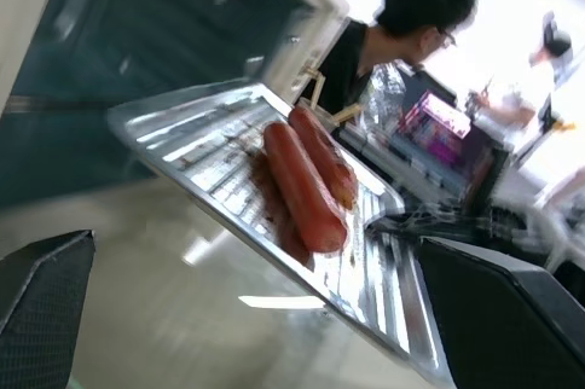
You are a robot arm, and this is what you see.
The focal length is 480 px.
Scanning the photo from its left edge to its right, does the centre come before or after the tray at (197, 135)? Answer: after
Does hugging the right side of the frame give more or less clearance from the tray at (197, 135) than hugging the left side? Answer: more
